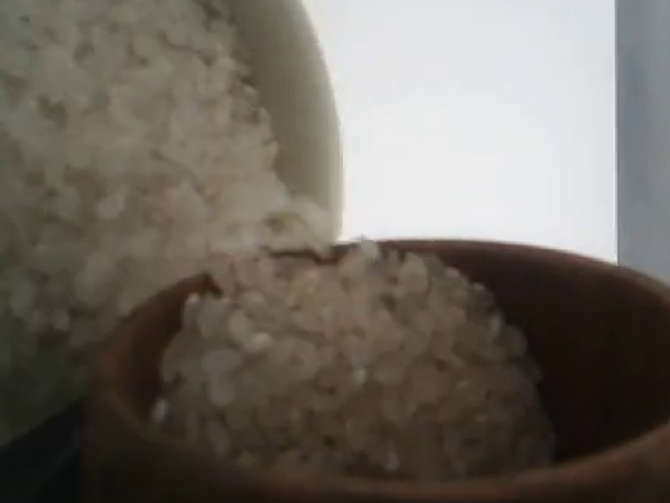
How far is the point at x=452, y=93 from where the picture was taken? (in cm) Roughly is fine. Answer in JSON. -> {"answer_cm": 25}
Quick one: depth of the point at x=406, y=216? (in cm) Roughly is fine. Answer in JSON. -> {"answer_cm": 25}
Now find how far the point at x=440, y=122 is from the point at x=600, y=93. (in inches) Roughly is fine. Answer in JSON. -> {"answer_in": 4}
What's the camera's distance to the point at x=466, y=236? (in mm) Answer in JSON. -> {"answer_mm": 270}
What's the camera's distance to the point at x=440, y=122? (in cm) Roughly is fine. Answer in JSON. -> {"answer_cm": 25}
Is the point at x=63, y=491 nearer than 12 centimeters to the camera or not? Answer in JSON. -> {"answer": true}
